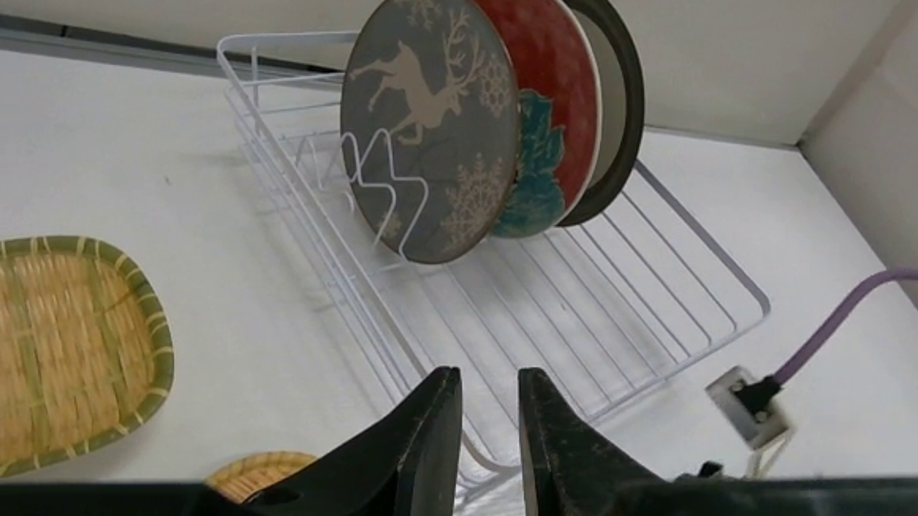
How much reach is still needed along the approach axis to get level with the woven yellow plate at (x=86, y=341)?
About 0.157 metres
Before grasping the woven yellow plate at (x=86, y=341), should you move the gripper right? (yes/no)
No
